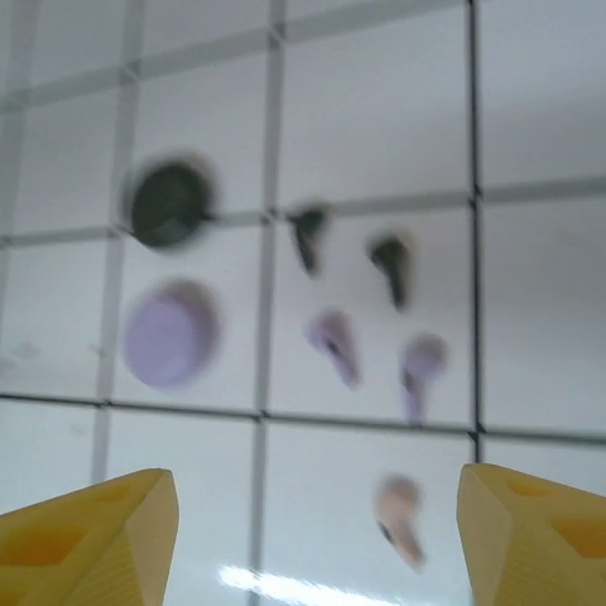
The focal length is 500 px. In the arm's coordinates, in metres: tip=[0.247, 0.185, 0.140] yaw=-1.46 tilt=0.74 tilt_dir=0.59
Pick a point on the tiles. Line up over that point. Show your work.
Tiles: at (558, 314)
Where the gripper would land: (432, 438)
Gap right in the picture ≈ 0.053 m
Gap up in the picture ≈ 0.049 m
Picture right, in the arm's axes = (cos(yaw), sin(yaw)) = (cos(-1.46), sin(-1.46)) = (0.111, -0.994)
Picture up, in the arm's axes = (-sin(yaw), cos(yaw)) = (0.994, 0.111)
Move = gap right · picture right + gap up · picture up = 0.053 · (0.111, -0.994) + 0.049 · (0.994, 0.111) = (0.055, -0.047) m
Target = tip + move = (0.247, 0.185) + (0.055, -0.047) = (0.302, 0.138) m
Length of the move = √(0.055² + (-0.047)²) = 0.072 m
Lined up already (within 0.02 m)? 0.072 ≥ 0.02, so no
